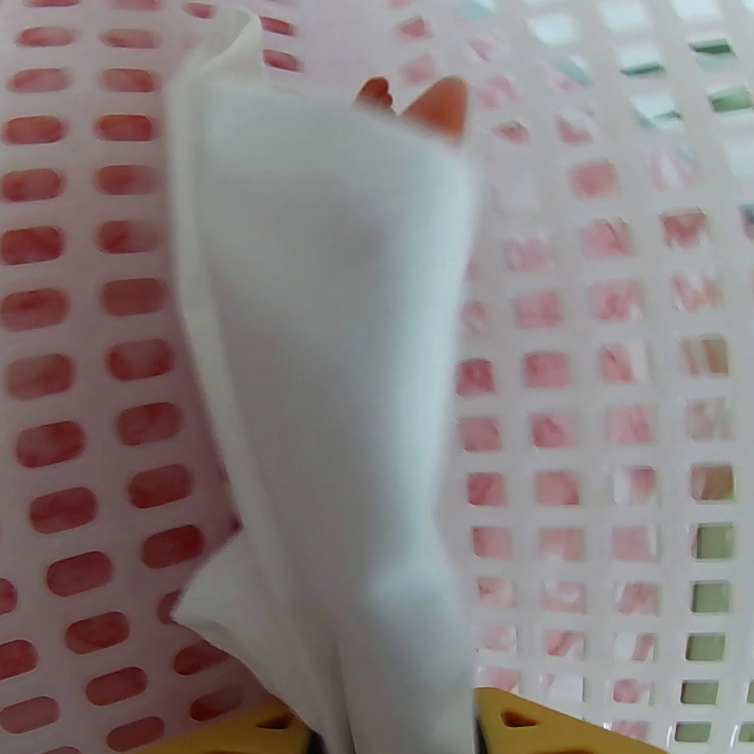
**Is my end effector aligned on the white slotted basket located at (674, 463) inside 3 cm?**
No

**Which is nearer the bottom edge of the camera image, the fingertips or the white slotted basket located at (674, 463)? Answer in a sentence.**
The fingertips are nearer the bottom of the camera image than the white slotted basket located at (674, 463).

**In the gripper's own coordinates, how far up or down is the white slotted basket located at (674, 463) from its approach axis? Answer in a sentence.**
You'd move 3.9 cm up.

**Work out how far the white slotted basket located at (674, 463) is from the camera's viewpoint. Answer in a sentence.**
Its depth is about 8.6 cm.

